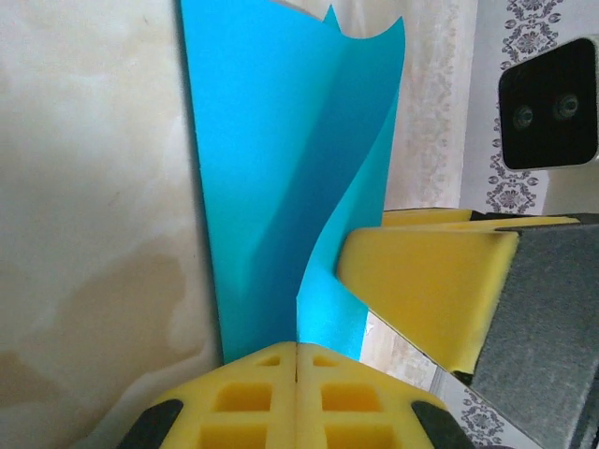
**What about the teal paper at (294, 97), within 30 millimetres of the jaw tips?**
No.

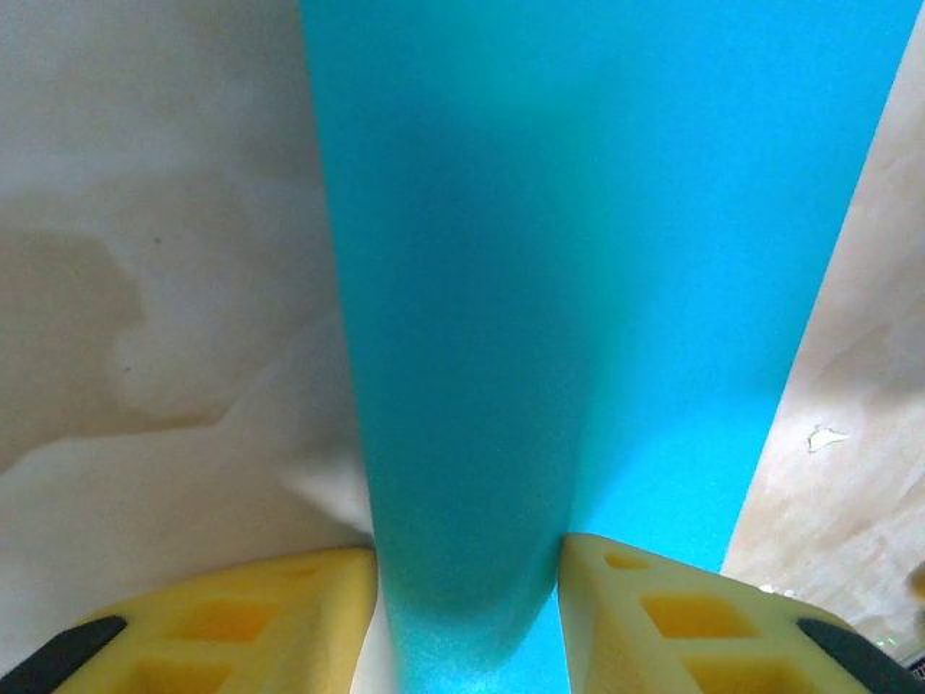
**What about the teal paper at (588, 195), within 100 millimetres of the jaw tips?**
Yes.

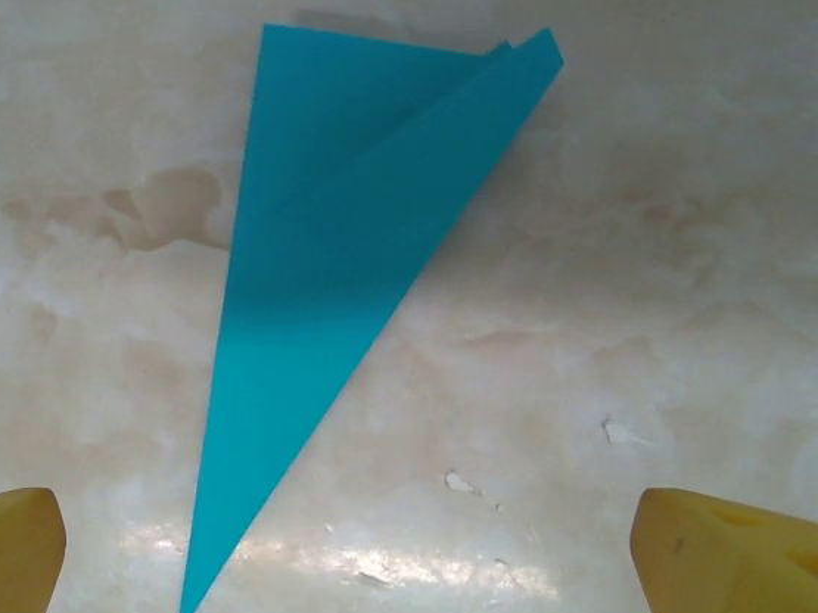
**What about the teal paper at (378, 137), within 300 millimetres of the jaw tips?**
Yes.

